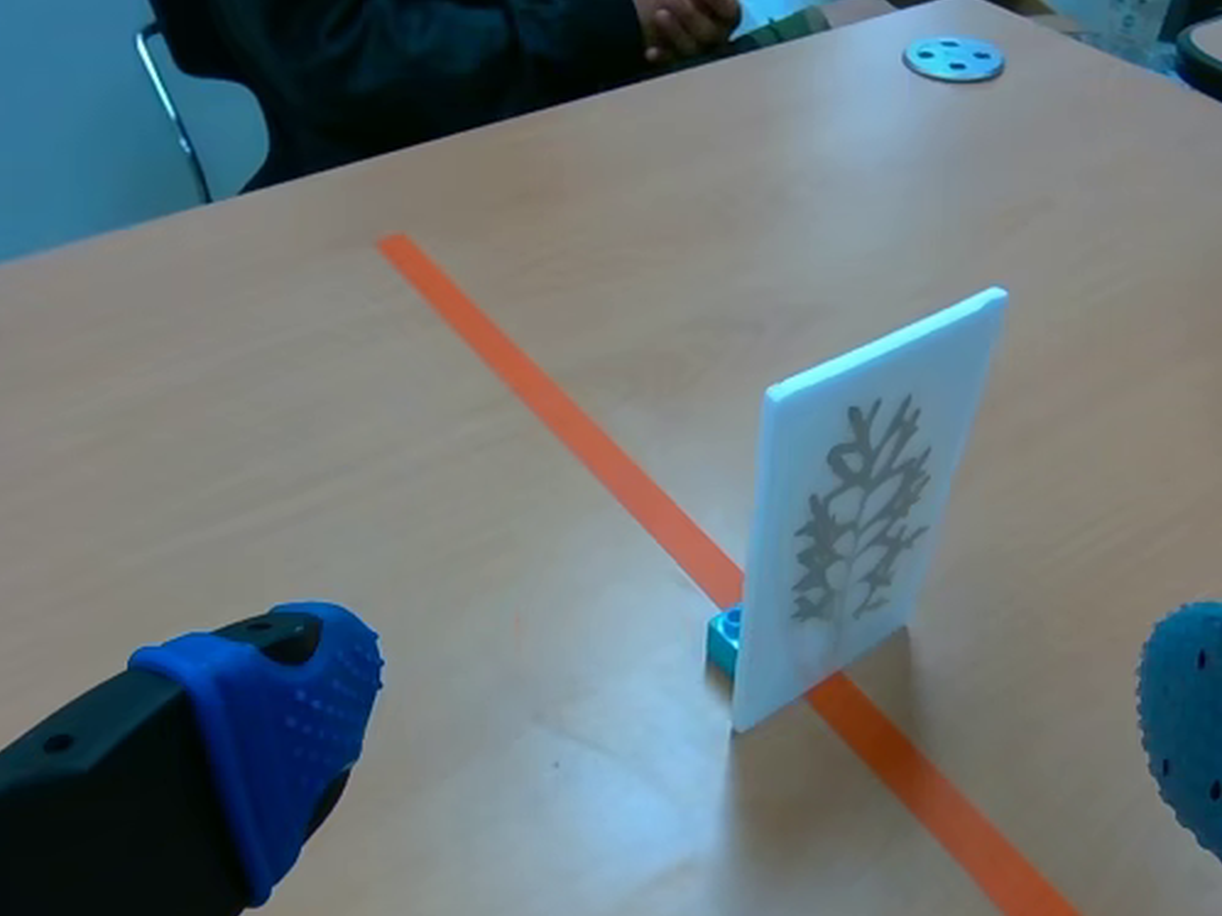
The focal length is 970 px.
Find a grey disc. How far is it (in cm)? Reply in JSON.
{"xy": [946, 57], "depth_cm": 69.3}
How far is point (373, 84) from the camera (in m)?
0.809
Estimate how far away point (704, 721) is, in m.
0.347
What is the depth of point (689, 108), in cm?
62.8
